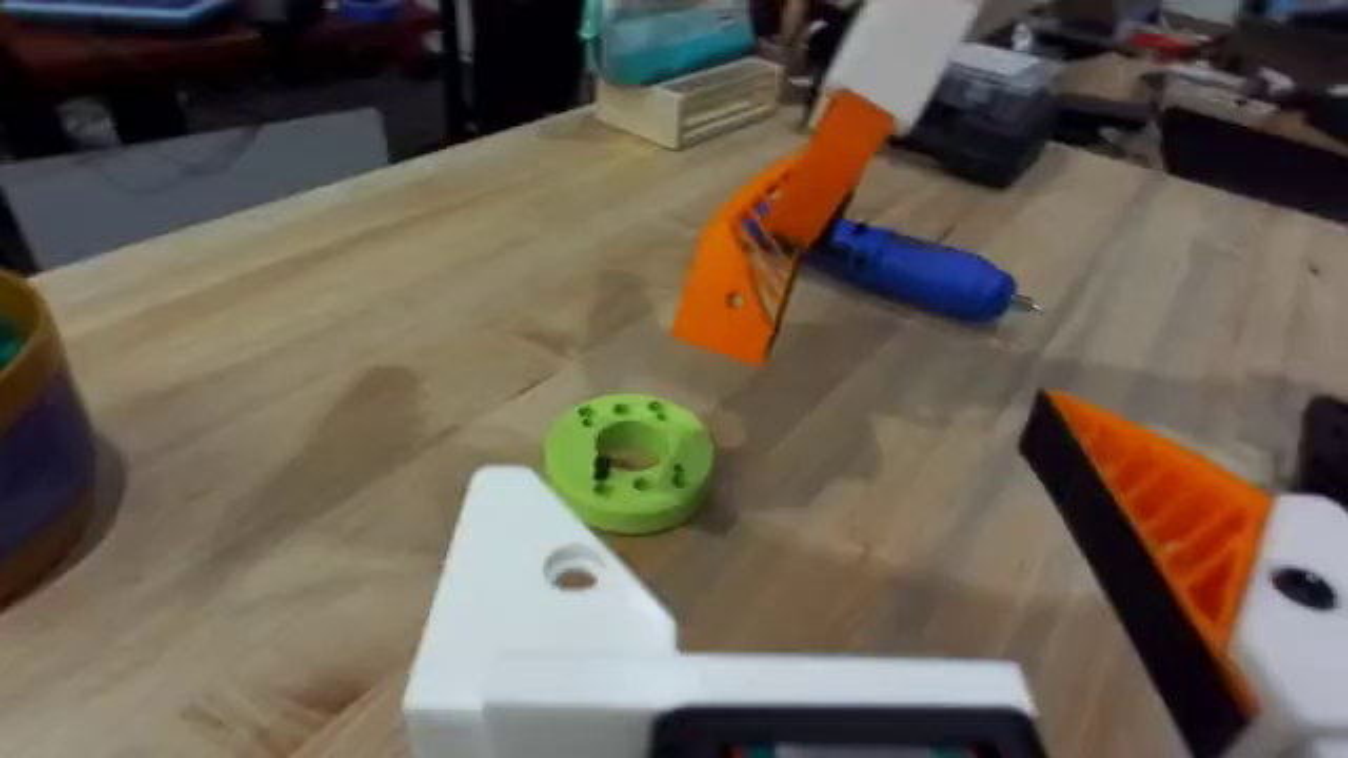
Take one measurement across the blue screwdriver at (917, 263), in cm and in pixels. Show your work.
Actual size ≈ 4.6 cm
Endpoints: (906, 304), (924, 241)
Size in the image = √((924 − 906)² + (304 − 241)²) = 66 px
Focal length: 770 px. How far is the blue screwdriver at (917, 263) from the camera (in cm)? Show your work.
Depth = focal length × actual size / size in the image = 770 × 4.6 / 66 = 53.7 cm
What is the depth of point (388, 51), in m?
1.490
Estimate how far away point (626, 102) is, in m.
0.788
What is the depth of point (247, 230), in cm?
57.6
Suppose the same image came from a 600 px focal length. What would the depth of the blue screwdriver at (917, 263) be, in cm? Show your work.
Depth = focal length × actual size / size in the image = 600 × 4.6 / 66 = 41.8 cm
